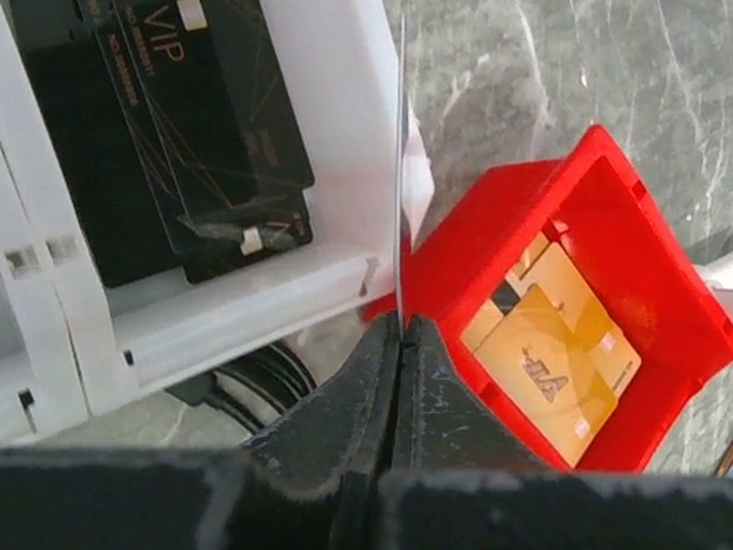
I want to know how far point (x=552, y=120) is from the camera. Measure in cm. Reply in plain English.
Point (x=552, y=120) has a depth from the camera of 37.2cm.
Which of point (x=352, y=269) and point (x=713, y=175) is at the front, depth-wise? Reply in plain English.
Of point (x=352, y=269) and point (x=713, y=175), the lower depth value goes to point (x=352, y=269).
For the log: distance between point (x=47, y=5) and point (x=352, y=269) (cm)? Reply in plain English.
Going straight from point (x=47, y=5) to point (x=352, y=269) covers 13.9cm.
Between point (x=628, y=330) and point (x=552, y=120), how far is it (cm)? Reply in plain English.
Point (x=552, y=120) and point (x=628, y=330) sit about 12.0cm from each other.
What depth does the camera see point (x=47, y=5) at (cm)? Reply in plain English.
The camera is separated from point (x=47, y=5) by 25.3cm.
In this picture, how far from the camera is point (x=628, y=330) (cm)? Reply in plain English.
The distance between the lens and point (x=628, y=330) is 37.8cm.
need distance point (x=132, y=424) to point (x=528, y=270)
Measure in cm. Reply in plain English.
Point (x=132, y=424) and point (x=528, y=270) are 18.8cm apart.
